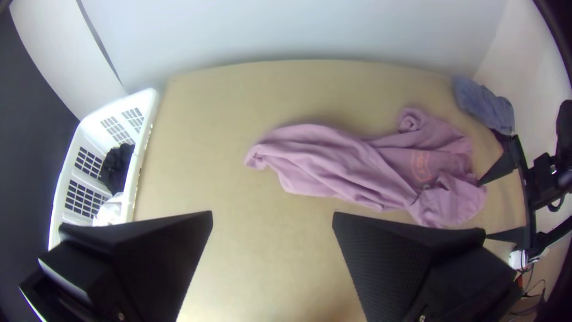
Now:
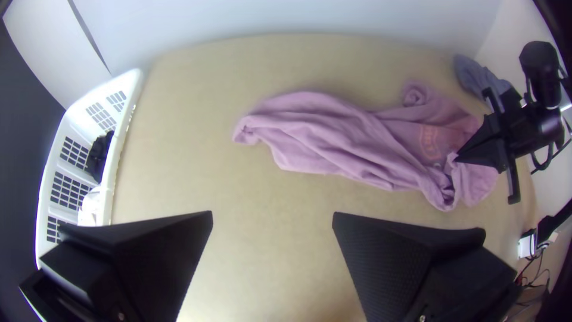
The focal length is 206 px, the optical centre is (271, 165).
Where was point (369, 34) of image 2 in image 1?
[371, 56]
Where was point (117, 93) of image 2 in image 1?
[132, 109]
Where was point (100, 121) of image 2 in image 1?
[115, 133]
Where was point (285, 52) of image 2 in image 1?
[291, 80]
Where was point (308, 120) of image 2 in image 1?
[310, 151]
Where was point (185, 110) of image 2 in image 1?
[200, 134]
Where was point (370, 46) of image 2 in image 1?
[371, 72]
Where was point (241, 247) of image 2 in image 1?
[251, 257]
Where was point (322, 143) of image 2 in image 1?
[321, 171]
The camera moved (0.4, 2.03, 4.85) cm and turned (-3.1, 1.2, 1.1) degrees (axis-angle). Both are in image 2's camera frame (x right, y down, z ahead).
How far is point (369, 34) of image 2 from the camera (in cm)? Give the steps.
Match in image 1: (371, 56)
Lens distortion: too large to triangulate
Depth ≈ 59.9 cm
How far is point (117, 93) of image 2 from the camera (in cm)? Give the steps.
Match in image 1: (132, 109)
Lens distortion: too large to triangulate
Depth ≈ 44.1 cm
